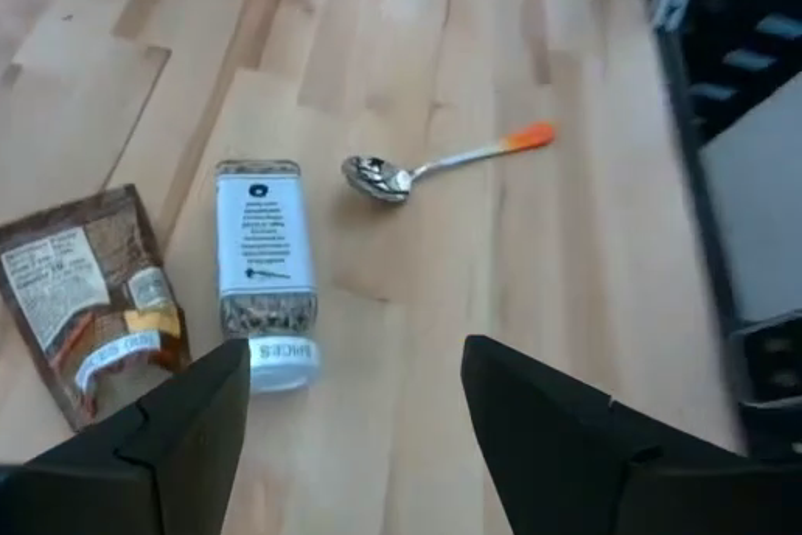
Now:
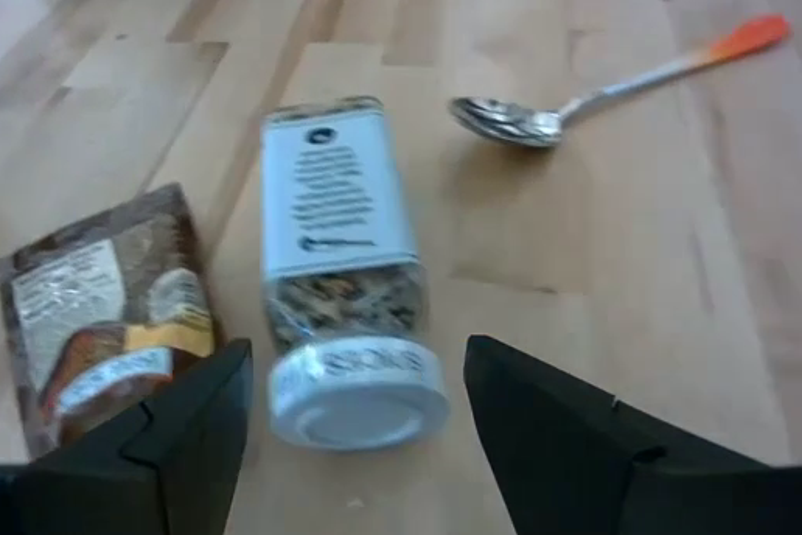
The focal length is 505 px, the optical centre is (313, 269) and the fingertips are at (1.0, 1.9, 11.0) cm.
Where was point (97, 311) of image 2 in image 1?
[84, 291]
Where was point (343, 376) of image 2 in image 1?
[269, 358]
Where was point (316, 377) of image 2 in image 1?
[254, 357]
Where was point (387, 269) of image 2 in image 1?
[297, 295]
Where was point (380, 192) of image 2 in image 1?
[295, 240]
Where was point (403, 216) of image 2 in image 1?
[308, 259]
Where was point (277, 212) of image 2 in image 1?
[229, 247]
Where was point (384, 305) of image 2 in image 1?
[292, 314]
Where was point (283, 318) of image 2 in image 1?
[232, 318]
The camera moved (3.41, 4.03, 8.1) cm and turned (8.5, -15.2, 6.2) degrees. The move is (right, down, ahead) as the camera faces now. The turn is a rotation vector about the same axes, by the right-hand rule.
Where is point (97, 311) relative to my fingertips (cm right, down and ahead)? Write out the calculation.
Same point in image 1: (84, 291)
Lens distortion: small
With the camera's turn undone = (84, 291) rotated by (-8.5, 15.2, -6.2) degrees = (236, 379)
Parallax in x = 236 - 97 = 139 px
Pixels from centre = 236 - 313 = -77 px
Depth = (focal length * move right - pixels from centre * move ahead) / parallax = (505 * 3.41 - (-77) * 8.1) / 139 = (1722.05 - (-623.7)) / 139 = 2345.75 / 139 = 16.9 cm
Right of the camera = (x - centre x) * depth / focal length = (97 - 313) * 16.9 / 505 = -7.2 cm
Down from the camera = (y - centre y) * depth / focal length = (311 - 269) * 16.9 / 505 = 1.4 cm
Offset = (right, down, depth) - fingertips = (-7.2, 1.4, 16.9) - (1.0, 1.9, 11.0) = (-8.2, -0.5, 5.9) cm
Between the fingers? no
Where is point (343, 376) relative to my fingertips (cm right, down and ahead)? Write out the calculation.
Same point in image 1: (269, 358)
Lens distortion: small
With the camera's turn undone = (269, 358) rotated by (-8.5, 15.2, -6.2) degrees = (420, 437)
Parallax in x = 420 - 343 = 77 px
Pixels from centre = 420 - 313 = 107 px
Depth = (focal length * move right - pixels from centre * move ahead) / parallax = (505 * 3.41 - 107 * 8.1) / 77 = (1722.05 - 866.7) / 77 = 855.35 / 77 = 11.1 cm
Right of the camera = (x - centre x) * depth / focal length = (343 - 313) * 11.1 / 505 = 0.7 cm
Down from the camera = (y - centre y) * depth / focal length = (376 - 269) * 11.1 / 505 = 2.4 cm
Offset = (right, down, depth) - fingertips = (0.7, 2.4, 11.1) - (1.0, 1.9, 11.0) = (-0.3, 0.5, 0.1) cm
Between the fingers? yes
